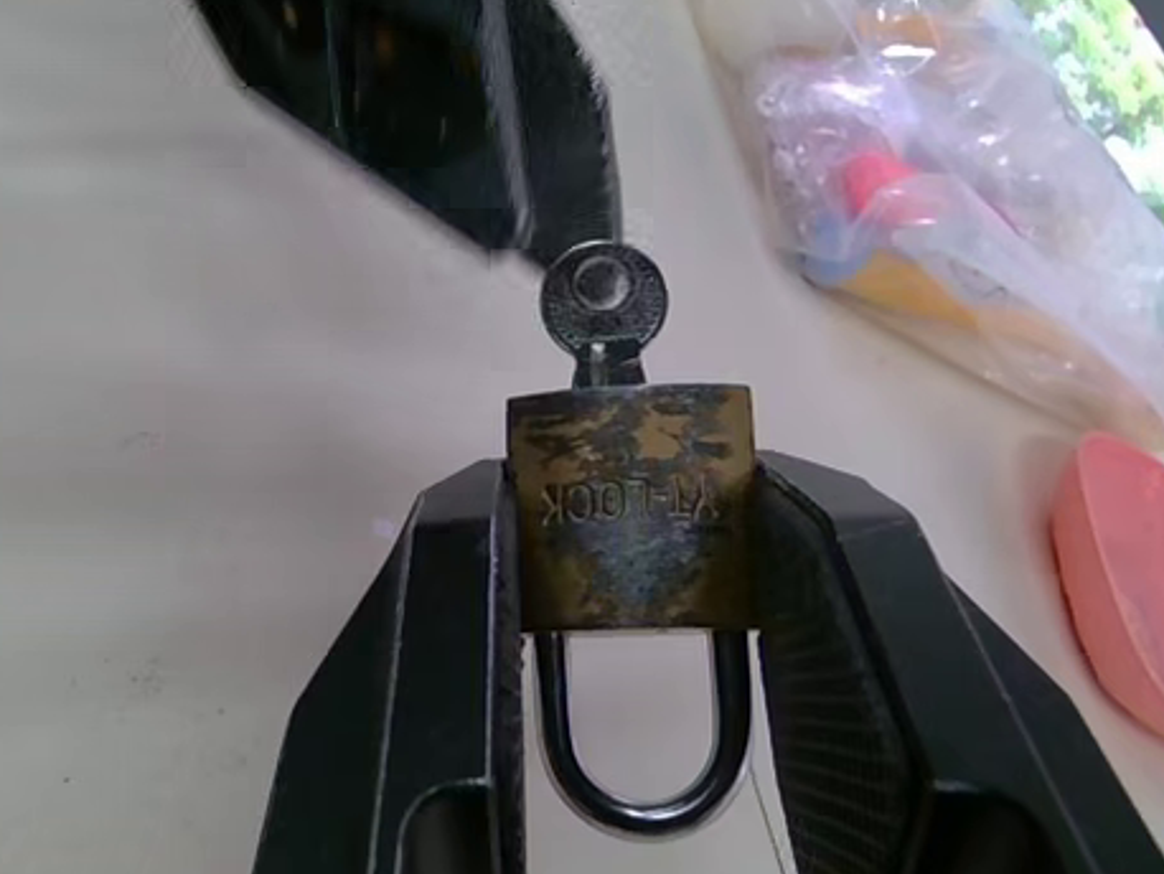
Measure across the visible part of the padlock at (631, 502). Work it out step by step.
Real size ≈ 2.3 cm
Opposite edges: (630, 388), (634, 629)
Size in pixels = √((634 − 630)² + (629 − 388)²) = 241 px
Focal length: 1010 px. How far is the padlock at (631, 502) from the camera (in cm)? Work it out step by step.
Distance from the camera = focal length × real size / size in pixels = 1010 × 2.3 / 241 = 9.6 cm
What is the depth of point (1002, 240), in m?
0.41
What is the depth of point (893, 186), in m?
0.39
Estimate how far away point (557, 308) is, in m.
0.11
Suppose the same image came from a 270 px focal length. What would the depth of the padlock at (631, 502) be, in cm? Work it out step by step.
Distance from the camera = focal length × real size / size in pixels = 270 × 2.3 / 241 = 2.6 cm
